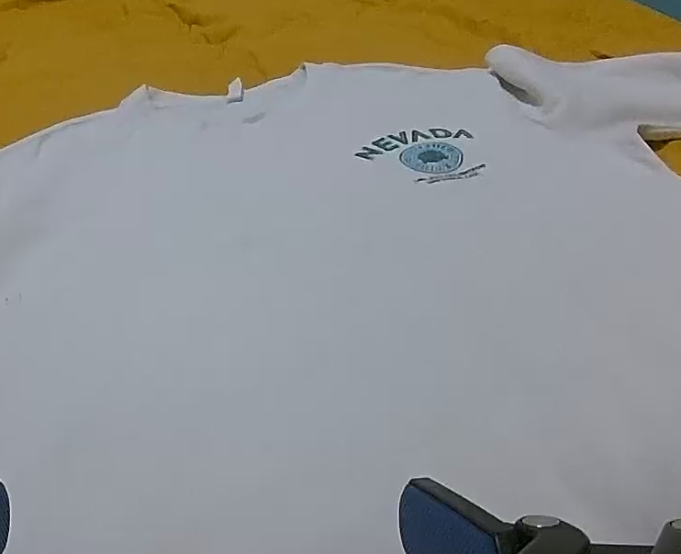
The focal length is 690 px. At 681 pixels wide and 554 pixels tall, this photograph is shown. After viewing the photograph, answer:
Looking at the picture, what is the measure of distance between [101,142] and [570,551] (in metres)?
0.489

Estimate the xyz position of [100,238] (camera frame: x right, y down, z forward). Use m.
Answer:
(-0.141, -0.024, 0.388)

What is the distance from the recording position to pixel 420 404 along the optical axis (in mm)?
256

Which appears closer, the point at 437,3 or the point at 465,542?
the point at 465,542

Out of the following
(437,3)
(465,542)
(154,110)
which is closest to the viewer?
(465,542)

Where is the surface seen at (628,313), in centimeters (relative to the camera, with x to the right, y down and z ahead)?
(13.8, 1.5, 30.5)

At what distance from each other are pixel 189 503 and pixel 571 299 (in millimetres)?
200

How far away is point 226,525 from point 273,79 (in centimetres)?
47.4

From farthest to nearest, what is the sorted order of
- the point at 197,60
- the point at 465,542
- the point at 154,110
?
1. the point at 197,60
2. the point at 154,110
3. the point at 465,542

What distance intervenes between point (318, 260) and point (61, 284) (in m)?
0.139

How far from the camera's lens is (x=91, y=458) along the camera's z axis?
9.14 inches

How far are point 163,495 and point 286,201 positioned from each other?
232mm

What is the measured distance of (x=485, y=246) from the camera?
361 mm

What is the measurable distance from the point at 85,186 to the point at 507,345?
0.308m

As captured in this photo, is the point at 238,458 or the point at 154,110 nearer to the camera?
the point at 238,458

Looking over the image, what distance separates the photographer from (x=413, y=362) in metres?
0.277

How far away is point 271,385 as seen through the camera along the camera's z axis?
0.871 ft

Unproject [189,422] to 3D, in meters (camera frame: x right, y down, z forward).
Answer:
(-0.056, 0.055, 0.250)

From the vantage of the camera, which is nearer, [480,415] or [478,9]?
[480,415]

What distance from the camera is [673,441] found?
0.241m

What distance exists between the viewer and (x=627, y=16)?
79.7cm

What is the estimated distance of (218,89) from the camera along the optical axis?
59.0 centimetres

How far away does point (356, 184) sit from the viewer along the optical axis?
43.6 centimetres
